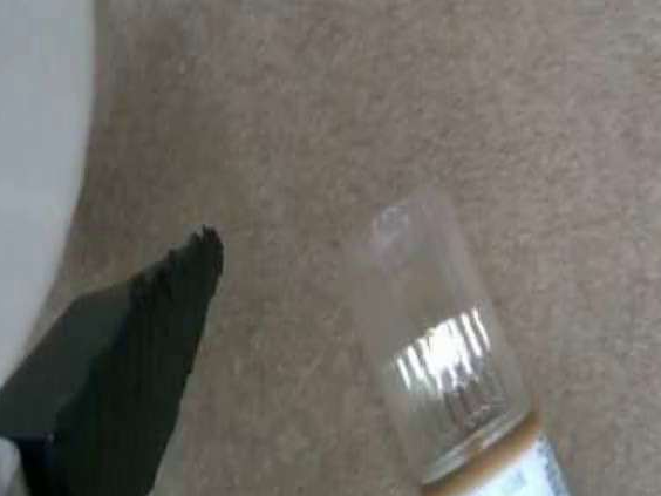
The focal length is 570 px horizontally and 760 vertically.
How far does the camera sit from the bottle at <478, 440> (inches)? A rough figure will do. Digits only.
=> 8
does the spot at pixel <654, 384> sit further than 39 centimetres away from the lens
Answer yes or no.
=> no
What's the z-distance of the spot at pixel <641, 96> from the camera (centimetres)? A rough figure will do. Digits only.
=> 24
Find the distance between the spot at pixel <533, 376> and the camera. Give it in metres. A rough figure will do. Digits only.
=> 0.24
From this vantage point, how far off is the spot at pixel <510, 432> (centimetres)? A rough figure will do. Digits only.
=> 20
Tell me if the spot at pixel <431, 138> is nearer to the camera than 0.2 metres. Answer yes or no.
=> no
